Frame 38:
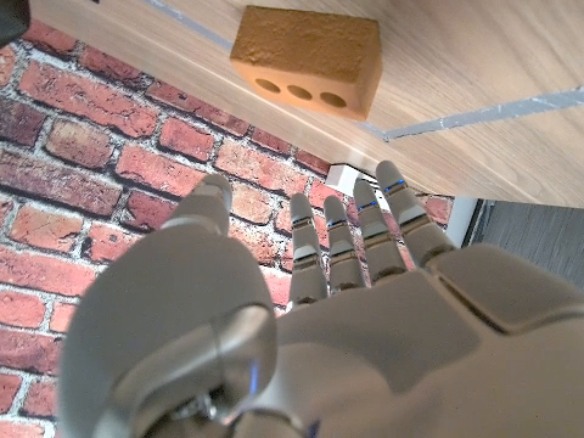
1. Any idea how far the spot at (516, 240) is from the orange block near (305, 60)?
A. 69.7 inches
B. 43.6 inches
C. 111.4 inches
A
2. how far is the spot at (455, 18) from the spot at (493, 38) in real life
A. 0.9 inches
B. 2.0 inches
A
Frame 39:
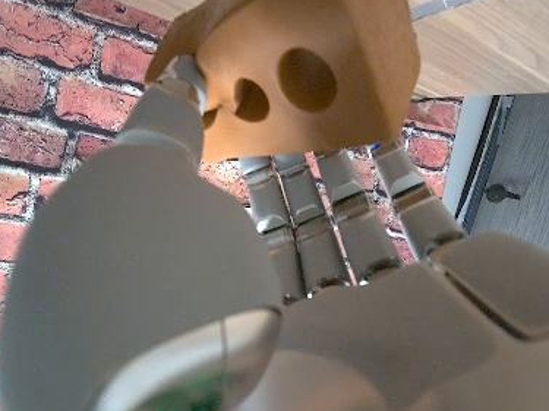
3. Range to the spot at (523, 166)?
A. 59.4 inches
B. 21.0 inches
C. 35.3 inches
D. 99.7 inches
A
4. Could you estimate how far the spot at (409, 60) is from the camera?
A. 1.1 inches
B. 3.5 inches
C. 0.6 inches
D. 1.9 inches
B
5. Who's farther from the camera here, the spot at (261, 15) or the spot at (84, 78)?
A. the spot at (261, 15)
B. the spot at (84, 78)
B
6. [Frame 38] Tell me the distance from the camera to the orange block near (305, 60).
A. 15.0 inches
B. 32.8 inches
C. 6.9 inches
C
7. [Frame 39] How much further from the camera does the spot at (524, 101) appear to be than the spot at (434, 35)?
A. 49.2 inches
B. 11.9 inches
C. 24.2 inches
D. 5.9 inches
A
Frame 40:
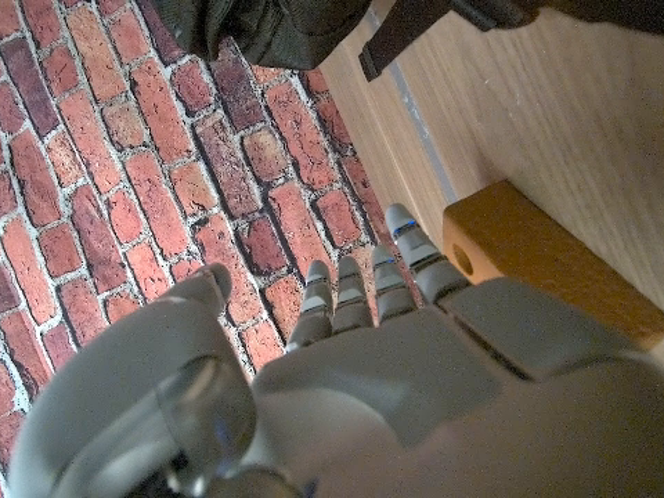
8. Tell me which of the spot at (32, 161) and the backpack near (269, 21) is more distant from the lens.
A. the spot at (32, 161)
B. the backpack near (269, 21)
A
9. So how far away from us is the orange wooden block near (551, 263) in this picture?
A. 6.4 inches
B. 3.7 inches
A
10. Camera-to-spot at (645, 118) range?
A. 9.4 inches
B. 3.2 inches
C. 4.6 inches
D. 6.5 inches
C
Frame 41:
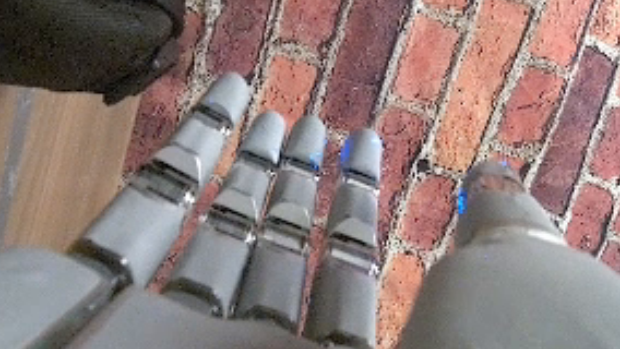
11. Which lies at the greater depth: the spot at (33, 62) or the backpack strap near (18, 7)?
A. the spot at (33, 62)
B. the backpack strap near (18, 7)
A
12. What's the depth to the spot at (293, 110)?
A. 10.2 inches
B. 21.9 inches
B
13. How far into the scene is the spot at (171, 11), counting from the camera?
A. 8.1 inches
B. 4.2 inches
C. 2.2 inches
A
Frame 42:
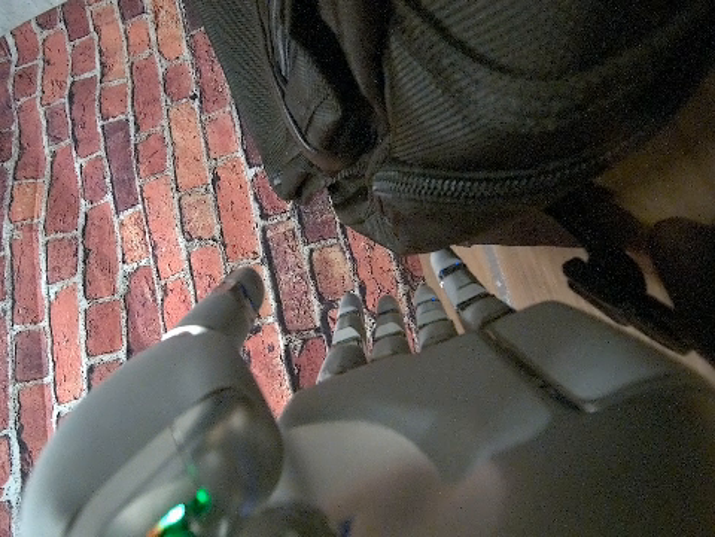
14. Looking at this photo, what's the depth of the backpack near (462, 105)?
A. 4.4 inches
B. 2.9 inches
B
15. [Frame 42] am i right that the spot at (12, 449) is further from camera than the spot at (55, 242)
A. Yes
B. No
B
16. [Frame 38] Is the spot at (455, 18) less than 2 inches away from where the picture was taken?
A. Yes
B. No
B
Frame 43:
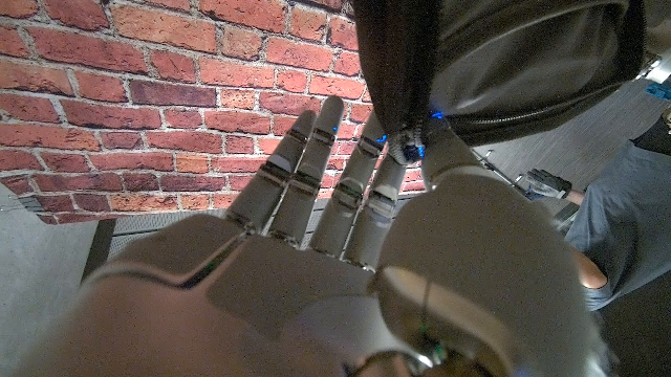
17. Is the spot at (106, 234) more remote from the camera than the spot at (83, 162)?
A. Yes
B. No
A
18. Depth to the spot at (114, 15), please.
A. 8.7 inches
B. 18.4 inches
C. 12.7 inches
B
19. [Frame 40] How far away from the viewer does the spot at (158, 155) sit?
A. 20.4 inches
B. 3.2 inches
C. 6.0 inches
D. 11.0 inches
A
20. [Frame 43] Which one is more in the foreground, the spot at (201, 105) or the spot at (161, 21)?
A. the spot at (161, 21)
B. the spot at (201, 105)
A
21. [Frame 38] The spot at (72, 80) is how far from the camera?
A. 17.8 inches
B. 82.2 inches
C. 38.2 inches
A
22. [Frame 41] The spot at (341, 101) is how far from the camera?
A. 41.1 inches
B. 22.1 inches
B
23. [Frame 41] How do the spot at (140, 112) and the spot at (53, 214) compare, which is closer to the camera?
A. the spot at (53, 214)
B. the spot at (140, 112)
A
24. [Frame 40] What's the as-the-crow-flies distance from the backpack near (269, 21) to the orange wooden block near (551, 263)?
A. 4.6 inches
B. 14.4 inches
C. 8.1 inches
C
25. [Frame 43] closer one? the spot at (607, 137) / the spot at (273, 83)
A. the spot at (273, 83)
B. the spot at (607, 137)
A
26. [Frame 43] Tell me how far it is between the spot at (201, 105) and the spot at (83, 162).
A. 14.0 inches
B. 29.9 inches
A
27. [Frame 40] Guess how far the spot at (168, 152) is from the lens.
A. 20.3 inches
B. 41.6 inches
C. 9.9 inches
A
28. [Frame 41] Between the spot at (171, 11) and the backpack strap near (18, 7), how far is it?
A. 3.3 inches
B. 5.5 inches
A
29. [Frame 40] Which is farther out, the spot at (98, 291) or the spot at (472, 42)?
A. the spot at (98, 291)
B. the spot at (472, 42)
A
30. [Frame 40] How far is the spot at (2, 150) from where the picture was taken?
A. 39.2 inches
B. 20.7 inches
B
